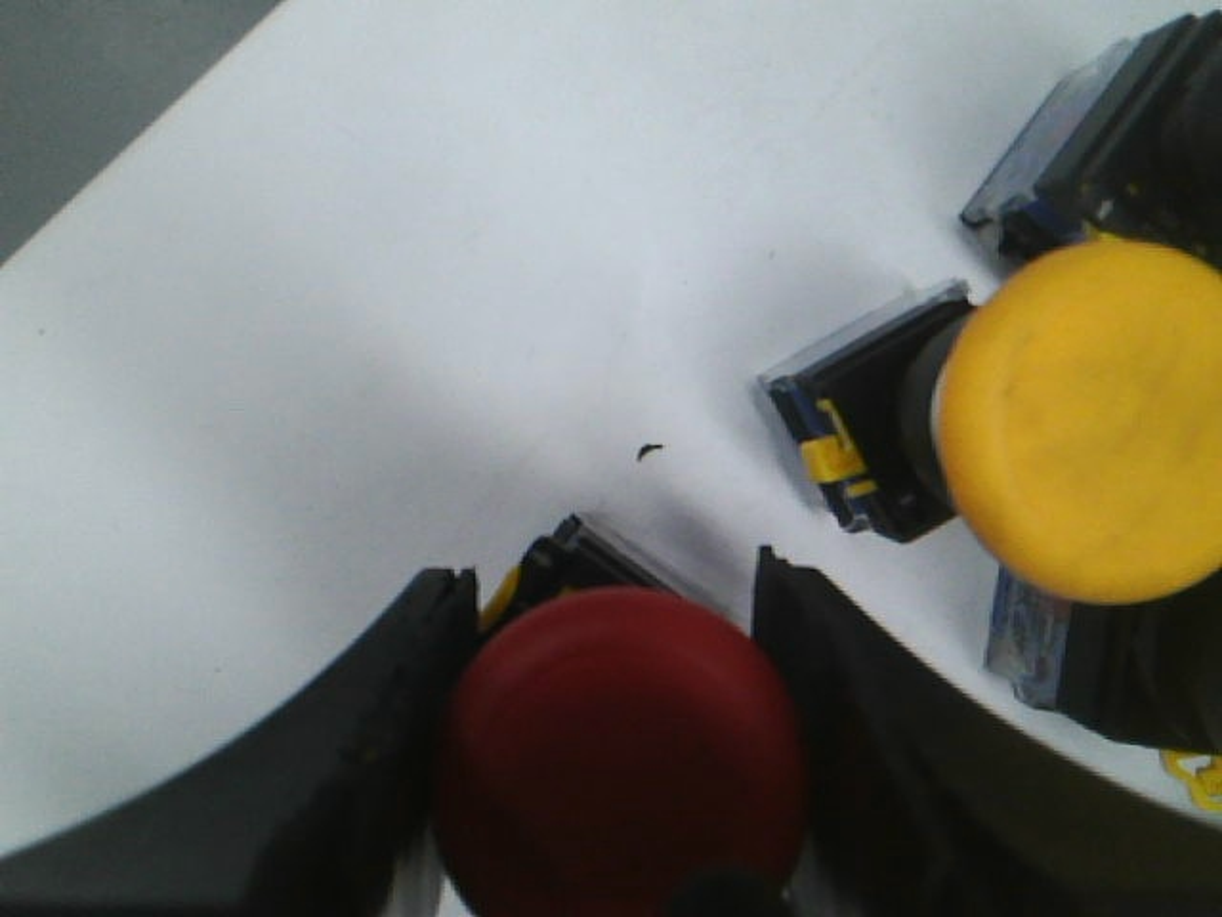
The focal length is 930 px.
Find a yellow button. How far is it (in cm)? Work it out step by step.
Position in the image: (1079, 409)
Edges: (1078, 247), (1078, 598)
Apparent span = 598 − 247 = 351 px
Real span ≈ 3.7 cm
Depth = focal length × real span ÷ apparent span = 930 × 3.7 ÷ 351 = 9.8 cm
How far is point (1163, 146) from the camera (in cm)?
13.3
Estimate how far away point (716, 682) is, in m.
0.098
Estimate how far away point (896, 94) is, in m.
0.172
